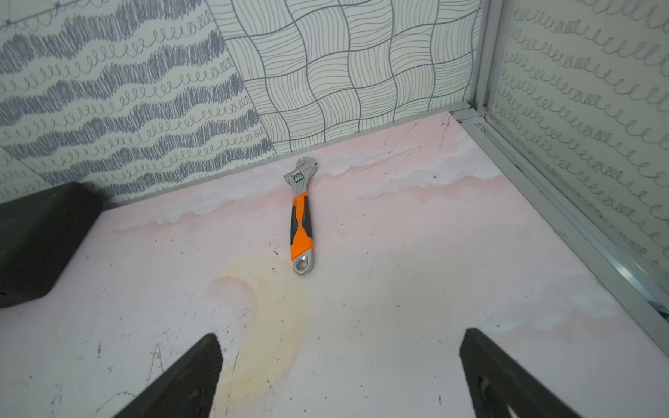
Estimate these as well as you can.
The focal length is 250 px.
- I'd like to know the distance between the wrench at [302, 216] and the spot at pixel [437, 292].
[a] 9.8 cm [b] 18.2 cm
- [b] 18.2 cm
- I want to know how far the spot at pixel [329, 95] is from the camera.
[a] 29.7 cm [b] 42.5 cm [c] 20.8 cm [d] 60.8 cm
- [b] 42.5 cm
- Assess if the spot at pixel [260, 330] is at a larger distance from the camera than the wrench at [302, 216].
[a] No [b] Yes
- [a] No
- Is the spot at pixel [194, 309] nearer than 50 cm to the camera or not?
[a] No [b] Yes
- [b] Yes
